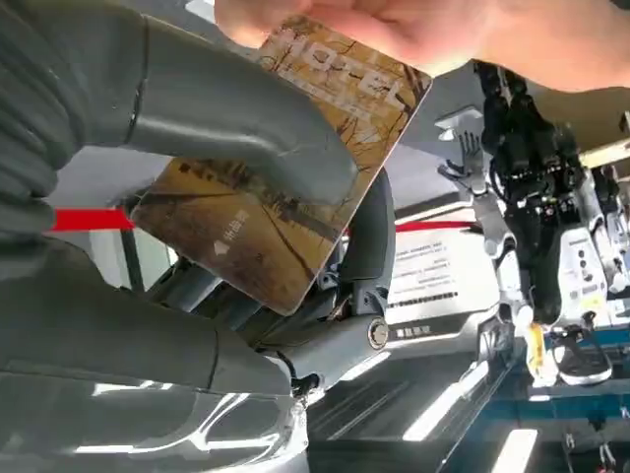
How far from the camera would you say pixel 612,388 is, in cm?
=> 346.4 cm.
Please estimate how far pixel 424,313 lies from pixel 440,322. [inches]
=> It's about 12.6 in.
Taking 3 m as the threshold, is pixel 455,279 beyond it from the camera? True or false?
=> True.
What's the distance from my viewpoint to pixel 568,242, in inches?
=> About 65.2 in from the camera.
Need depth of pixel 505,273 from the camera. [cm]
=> It's 165.1 cm away.
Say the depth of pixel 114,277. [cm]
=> Its depth is about 350.5 cm.
